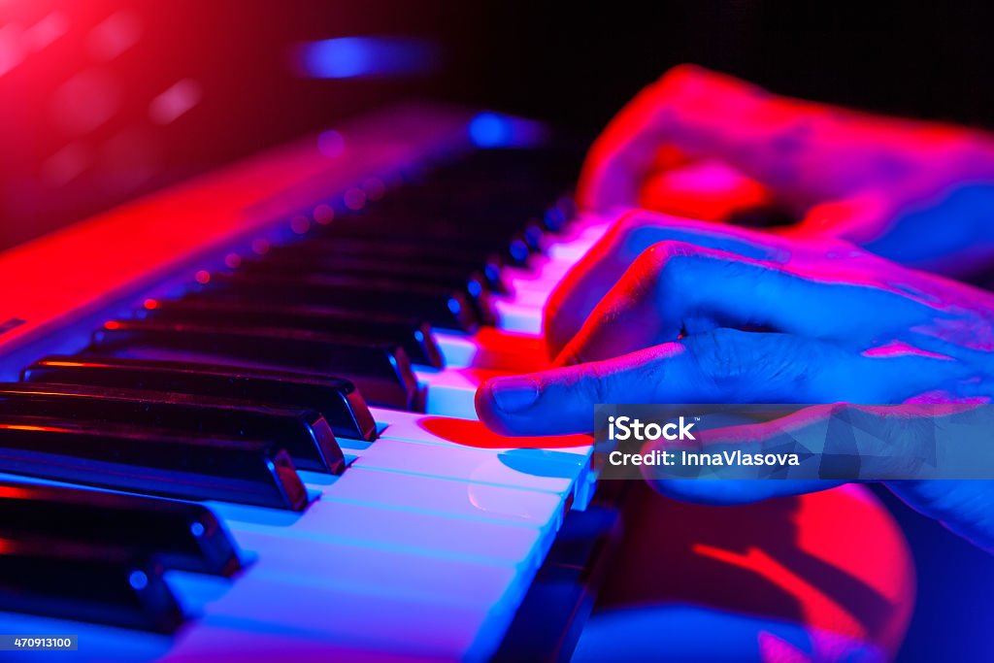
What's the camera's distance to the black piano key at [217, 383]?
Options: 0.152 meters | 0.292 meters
0.292 meters

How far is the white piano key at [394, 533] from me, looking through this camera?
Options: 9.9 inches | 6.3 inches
9.9 inches

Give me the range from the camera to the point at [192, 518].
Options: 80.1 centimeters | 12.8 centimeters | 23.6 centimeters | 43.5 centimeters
23.6 centimeters

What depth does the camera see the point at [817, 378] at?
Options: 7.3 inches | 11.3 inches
11.3 inches

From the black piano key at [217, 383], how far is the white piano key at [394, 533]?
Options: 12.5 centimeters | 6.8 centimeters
6.8 centimeters

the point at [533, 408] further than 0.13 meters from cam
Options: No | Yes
Yes

